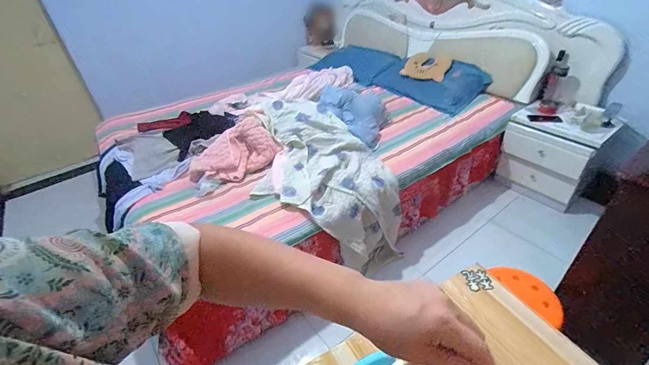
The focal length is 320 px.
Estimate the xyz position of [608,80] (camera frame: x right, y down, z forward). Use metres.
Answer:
(1.614, -0.583, 1.823)

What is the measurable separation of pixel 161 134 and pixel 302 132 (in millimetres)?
846

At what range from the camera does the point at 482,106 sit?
1986 mm

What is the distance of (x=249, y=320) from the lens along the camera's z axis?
132.1cm

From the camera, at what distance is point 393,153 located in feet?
5.39

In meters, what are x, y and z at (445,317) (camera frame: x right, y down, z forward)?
(0.099, 0.110, 0.261)

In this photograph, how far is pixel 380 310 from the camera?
0.28 meters

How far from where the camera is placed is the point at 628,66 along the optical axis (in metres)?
1.75

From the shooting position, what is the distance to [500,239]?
179.2cm

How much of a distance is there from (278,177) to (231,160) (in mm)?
254

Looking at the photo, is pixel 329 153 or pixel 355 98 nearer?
pixel 329 153

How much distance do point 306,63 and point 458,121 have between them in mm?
1477

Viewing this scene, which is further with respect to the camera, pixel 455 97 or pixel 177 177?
pixel 455 97

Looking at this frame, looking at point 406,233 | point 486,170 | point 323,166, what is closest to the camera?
point 323,166

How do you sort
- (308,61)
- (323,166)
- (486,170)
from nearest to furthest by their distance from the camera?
(323,166) → (486,170) → (308,61)

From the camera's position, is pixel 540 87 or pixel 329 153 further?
pixel 540 87

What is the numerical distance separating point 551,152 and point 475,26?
1040mm

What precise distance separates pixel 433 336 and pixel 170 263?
0.24 meters

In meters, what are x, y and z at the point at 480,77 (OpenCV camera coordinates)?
(0.986, -0.669, 2.034)

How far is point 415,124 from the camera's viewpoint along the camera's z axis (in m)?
1.87

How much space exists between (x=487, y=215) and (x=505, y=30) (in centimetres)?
120.8

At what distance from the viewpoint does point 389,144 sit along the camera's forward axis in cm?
170.6

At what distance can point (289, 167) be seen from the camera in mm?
1452
